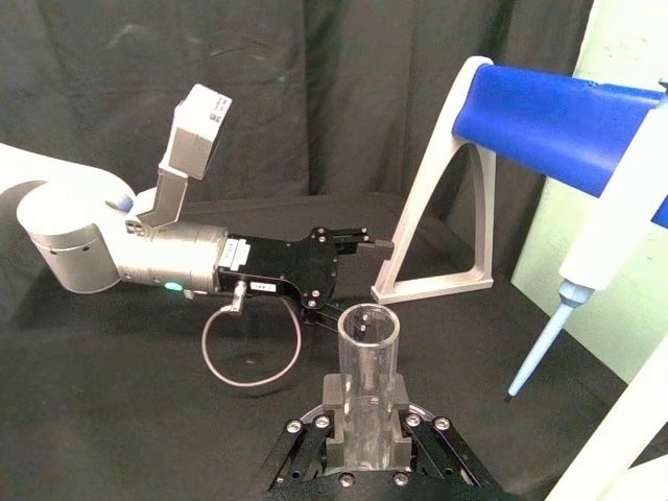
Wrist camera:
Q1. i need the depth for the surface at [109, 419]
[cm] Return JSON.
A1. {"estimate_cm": 34.1}

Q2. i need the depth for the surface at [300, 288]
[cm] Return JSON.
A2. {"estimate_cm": 33.0}

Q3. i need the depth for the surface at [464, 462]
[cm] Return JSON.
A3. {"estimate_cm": 12.4}

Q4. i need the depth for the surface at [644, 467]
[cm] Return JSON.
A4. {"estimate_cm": 31.3}

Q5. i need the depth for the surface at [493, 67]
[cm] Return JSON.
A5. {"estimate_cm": 37.9}

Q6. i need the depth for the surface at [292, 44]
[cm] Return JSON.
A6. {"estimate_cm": 66.3}

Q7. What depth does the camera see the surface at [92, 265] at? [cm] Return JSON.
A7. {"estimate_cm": 33.2}

